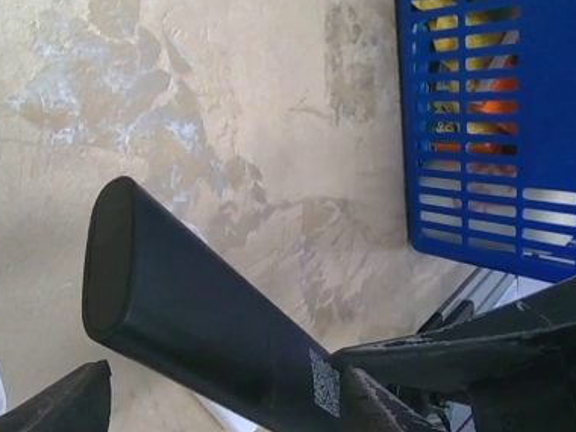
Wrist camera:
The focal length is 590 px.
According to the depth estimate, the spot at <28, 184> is 22.8 centimeters from the camera.
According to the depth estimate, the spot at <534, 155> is 43.8 centimeters from the camera.
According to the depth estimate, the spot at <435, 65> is 48.9 centimeters from the camera.
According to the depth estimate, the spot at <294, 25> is 37.2 centimeters from the camera.
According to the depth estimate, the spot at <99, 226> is 12.8 centimeters from the camera.
